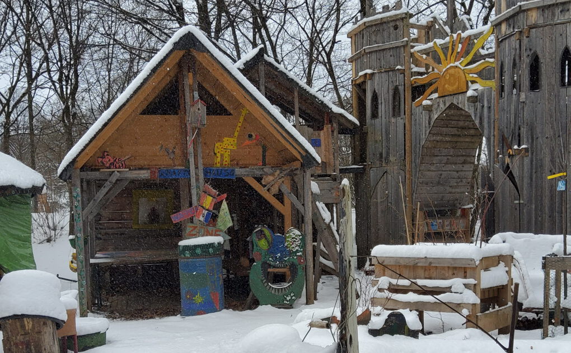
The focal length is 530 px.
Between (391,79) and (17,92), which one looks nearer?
(391,79)

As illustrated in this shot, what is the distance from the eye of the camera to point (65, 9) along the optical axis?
20.3 metres

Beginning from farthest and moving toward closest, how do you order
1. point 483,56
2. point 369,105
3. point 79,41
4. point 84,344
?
point 79,41
point 369,105
point 483,56
point 84,344

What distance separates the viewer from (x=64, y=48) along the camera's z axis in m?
21.1

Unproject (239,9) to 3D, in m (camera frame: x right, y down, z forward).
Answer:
(-1.79, -6.55, 20.97)

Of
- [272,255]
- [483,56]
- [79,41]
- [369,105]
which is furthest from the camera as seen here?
[79,41]

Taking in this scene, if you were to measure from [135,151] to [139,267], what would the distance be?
4.41m

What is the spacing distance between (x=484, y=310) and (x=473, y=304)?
2125mm

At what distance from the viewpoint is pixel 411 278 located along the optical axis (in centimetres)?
746

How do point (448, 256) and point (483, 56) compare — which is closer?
point (448, 256)

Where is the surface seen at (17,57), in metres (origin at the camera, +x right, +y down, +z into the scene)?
(-10.79, -4.78, 21.42)

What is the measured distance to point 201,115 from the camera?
31.4 feet

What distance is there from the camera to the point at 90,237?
39.8ft

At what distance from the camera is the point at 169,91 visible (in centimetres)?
1095

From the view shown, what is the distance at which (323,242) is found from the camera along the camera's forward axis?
12.4 metres

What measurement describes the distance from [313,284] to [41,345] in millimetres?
6975

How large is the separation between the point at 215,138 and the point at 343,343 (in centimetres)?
680

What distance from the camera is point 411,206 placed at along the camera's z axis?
1521 centimetres

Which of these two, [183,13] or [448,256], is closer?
[448,256]

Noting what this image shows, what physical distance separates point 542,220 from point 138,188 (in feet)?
30.5

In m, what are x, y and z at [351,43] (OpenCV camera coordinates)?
(2.21, -4.40, 17.73)

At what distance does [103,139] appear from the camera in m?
9.58

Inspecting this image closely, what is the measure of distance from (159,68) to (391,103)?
8.58m
